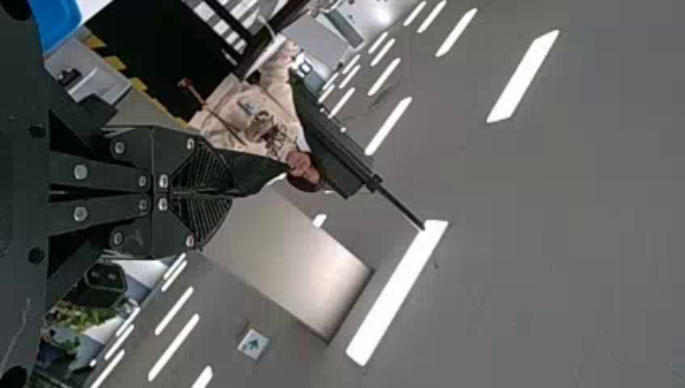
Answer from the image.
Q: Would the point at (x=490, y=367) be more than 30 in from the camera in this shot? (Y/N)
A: Y
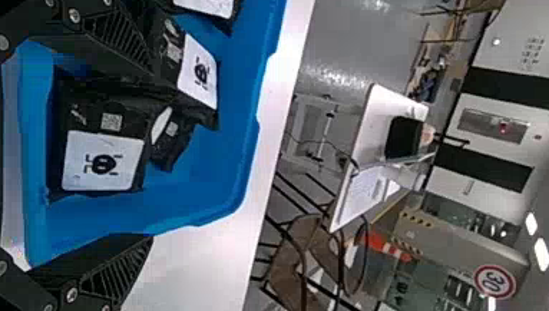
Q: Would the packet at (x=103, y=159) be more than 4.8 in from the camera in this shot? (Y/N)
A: Y
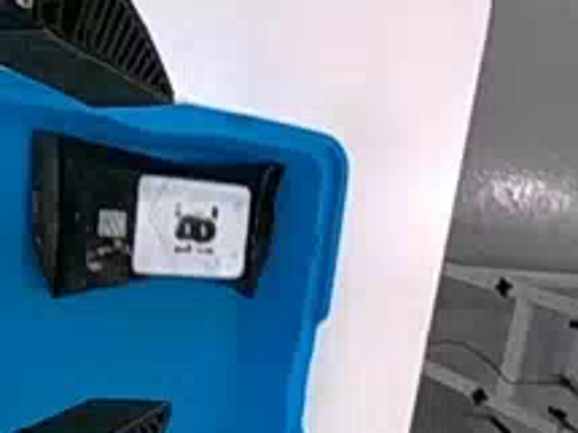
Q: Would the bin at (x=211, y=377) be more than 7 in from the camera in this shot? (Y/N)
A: Y
